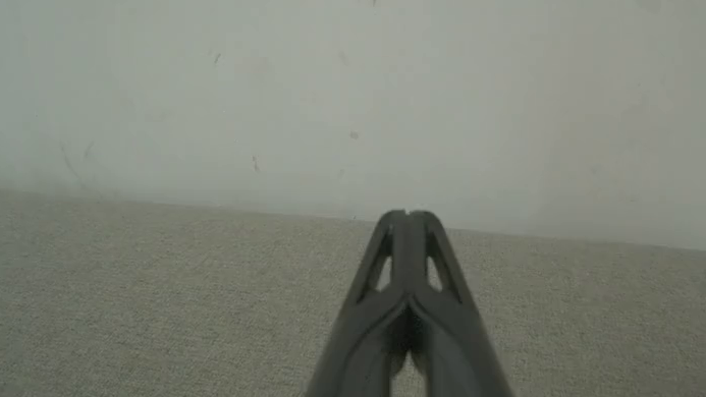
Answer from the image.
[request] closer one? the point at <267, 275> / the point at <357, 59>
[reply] That's the point at <267, 275>.
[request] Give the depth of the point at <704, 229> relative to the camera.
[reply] Estimated at 20.4 in.
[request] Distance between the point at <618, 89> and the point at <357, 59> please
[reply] Best guess: 10.6 in.
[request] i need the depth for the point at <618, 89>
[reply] Estimated at 18.5 in.
